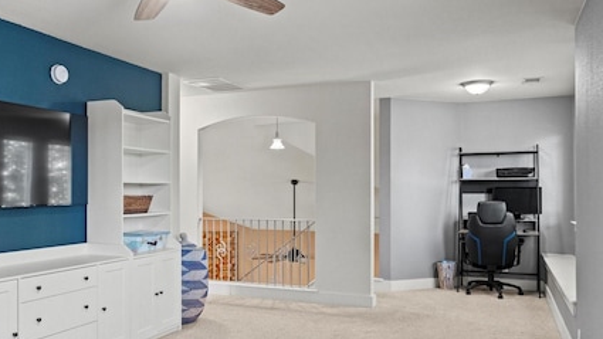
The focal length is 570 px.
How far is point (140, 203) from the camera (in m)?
5.01
